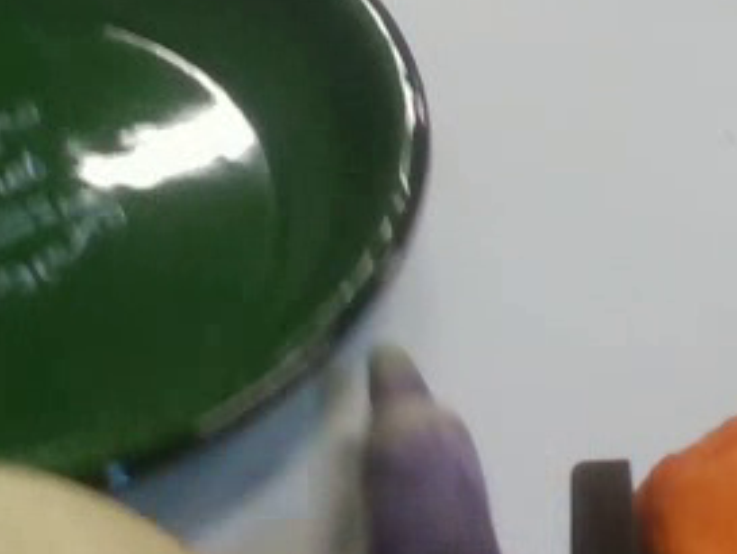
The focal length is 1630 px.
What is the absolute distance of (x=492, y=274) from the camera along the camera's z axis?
404mm

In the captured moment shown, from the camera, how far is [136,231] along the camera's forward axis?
1.323 feet

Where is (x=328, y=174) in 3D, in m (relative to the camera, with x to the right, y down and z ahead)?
(-0.010, -0.025, 0.405)

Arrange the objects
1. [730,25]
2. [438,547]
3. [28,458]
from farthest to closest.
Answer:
[730,25]
[28,458]
[438,547]

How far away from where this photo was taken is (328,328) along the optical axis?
348 mm

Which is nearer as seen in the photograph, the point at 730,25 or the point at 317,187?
the point at 317,187

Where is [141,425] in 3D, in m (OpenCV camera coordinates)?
(-0.045, 0.030, 0.335)

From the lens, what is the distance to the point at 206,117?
0.430m

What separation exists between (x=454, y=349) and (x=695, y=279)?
0.217ft

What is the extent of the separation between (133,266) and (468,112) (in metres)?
0.104

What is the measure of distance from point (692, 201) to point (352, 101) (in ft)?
0.306

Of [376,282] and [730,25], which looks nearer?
[376,282]

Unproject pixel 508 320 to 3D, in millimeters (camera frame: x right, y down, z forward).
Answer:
(34, 11, 394)

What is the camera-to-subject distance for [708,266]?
408 mm

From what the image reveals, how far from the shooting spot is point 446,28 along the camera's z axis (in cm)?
46.8

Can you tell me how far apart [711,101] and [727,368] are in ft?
0.321

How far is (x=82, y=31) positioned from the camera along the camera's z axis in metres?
0.450

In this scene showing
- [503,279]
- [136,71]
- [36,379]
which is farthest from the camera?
[136,71]

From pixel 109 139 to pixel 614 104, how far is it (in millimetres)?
136

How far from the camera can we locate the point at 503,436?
0.370 m

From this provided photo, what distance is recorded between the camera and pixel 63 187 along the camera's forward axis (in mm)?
412

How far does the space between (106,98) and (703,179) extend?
0.158 meters
